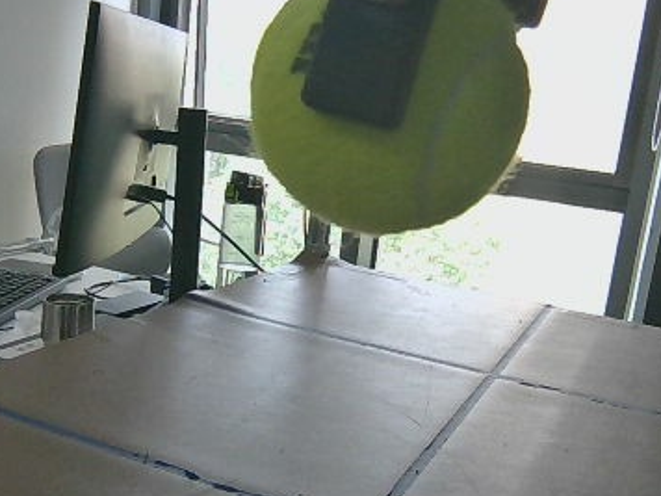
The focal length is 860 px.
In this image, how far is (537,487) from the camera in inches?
26.75

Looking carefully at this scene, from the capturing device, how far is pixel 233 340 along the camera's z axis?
951mm

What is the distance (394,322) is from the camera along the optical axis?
111.4cm

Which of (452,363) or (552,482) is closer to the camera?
(552,482)

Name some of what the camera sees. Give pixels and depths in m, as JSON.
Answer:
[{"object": "ball", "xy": [461, 119], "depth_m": 0.183}]

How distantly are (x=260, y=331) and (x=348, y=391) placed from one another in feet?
0.638

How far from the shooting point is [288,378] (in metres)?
0.857

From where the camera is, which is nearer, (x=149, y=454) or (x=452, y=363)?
(x=149, y=454)

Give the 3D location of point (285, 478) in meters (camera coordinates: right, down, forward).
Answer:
(-0.034, 0.172, 0.640)

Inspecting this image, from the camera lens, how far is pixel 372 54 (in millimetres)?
180

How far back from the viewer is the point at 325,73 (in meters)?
0.185

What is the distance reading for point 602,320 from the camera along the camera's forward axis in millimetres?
1263

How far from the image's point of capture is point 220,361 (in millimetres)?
883

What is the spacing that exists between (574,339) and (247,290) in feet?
1.446

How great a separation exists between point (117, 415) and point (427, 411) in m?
0.286

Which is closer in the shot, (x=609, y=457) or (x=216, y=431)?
(x=216, y=431)

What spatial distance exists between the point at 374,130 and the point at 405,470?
0.533 metres

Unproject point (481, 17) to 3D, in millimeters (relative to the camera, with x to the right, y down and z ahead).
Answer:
(31, -47, 179)
